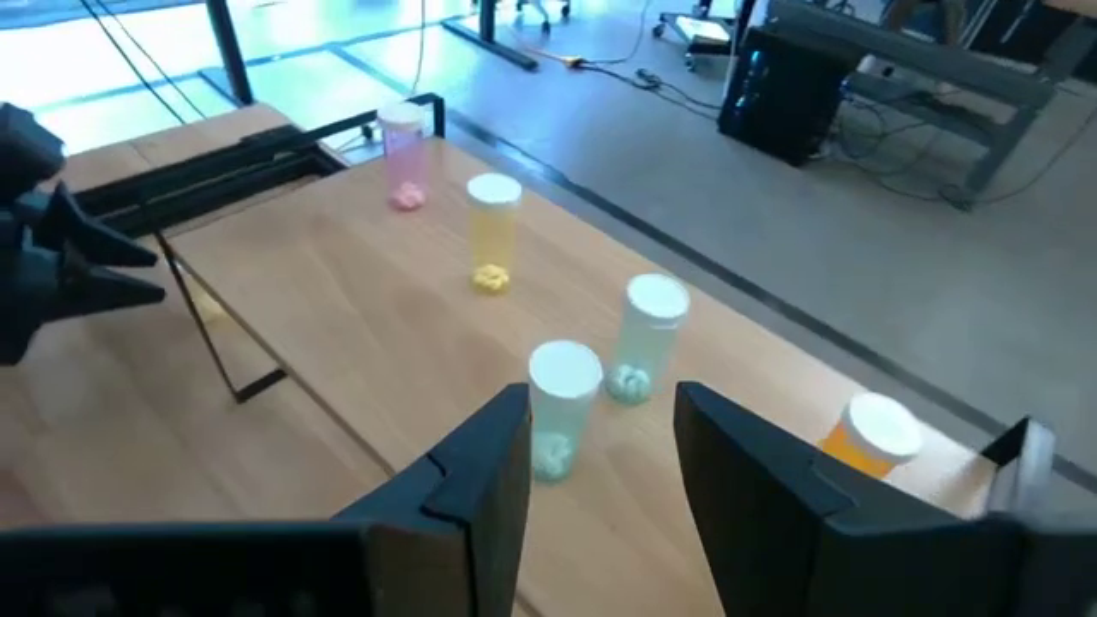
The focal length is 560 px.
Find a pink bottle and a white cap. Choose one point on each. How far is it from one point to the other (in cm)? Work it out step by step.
Pink bottle: pixel (401, 117), depth ≈ 31.2 cm
White cap: pixel (657, 292), depth ≈ 23.1 cm
Gap in the image plane ≈ 16.4 cm
Depth gap = 31.2 - 23.1 = 8.1 cm
Total distance = sqrt(gap in the image plane^2 + depth gap^2) = sqrt(16.4^2 + 8.1^2) = 18.3 cm
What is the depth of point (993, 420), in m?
1.588
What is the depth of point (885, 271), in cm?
204.2
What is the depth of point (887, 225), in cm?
226.4
